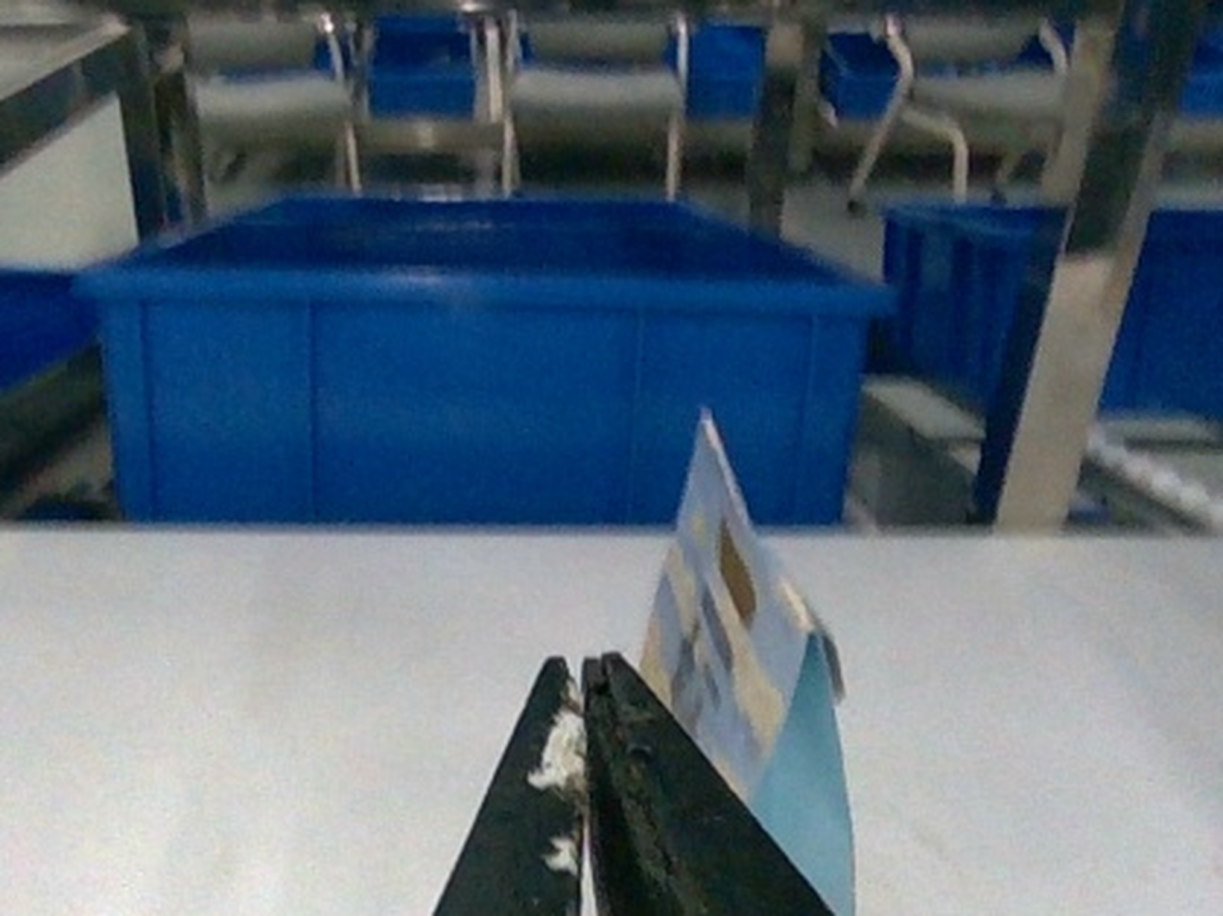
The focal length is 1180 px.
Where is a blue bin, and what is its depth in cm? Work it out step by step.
Pixel: (340, 363)
Edges: (106, 361), (862, 361)
Span in the image = 862 - 106 = 756 px
True span: about 44.2 cm
Distance = focal length * true span / span in the image = 1180 * 44.2 / 756 = 69.0 cm
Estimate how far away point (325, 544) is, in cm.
62.9
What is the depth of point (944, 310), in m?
1.16
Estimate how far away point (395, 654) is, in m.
0.55
